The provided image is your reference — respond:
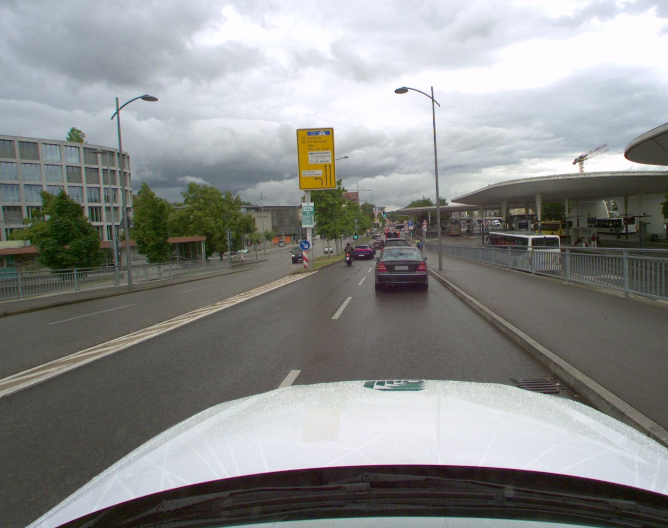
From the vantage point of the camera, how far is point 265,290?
1269cm

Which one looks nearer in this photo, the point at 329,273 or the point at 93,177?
the point at 329,273

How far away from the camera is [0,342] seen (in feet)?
26.3

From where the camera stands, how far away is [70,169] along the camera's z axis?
74597 mm

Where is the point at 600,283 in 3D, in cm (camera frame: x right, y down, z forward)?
(620, 47, 782)

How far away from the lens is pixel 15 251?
122ft

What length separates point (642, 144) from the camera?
44.6ft

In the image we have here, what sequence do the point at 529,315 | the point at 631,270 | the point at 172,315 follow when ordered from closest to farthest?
the point at 529,315 → the point at 631,270 → the point at 172,315

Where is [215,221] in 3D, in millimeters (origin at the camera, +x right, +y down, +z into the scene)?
(-15908, -5947, 54385)

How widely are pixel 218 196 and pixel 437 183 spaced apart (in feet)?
145

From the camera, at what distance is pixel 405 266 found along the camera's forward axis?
10.7m

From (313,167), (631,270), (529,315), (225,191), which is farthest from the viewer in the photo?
(225,191)

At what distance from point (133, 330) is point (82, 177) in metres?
81.5

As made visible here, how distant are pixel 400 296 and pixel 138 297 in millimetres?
10154

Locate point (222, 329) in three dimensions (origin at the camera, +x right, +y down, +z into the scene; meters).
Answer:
(-1.94, 1.14, 7.18)

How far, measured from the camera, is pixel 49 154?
7260cm

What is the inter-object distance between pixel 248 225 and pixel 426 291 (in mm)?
53710

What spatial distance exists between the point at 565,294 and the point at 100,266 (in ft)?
67.3

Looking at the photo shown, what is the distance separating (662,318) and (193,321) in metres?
8.26

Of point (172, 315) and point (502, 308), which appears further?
point (172, 315)

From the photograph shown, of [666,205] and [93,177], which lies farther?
[93,177]

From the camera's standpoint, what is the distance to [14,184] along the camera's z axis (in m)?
69.6

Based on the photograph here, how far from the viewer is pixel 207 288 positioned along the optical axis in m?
17.0
